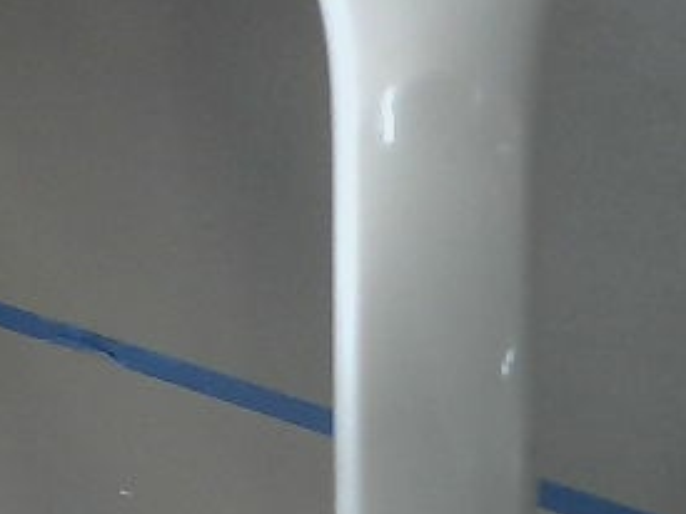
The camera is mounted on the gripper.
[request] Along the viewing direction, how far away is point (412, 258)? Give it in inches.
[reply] 4.9 in
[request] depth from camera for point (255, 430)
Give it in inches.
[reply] 13.4 in
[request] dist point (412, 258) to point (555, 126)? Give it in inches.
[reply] 5.4 in
